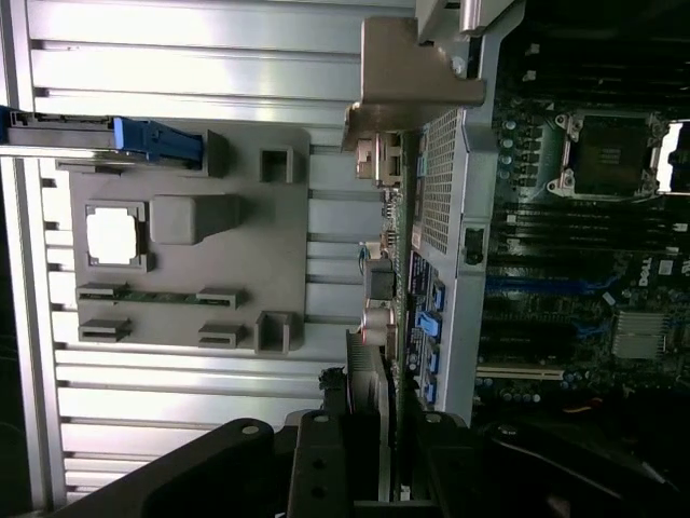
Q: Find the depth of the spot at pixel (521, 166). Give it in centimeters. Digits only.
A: 36.5
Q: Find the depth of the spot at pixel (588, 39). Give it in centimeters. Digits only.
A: 34.5
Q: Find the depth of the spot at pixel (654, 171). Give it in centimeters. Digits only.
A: 36.0
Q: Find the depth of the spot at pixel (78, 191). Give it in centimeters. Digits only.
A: 38.7
